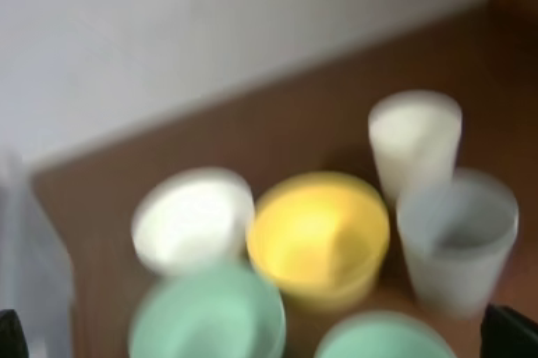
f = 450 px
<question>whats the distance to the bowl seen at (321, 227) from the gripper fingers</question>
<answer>Around 346 mm, I'd say.</answer>
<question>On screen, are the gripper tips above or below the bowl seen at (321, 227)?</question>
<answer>In the picture, the gripper tips are below the bowl seen at (321, 227).</answer>
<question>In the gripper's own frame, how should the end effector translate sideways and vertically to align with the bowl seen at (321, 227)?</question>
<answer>Go 74 mm right and 159 mm down.</answer>
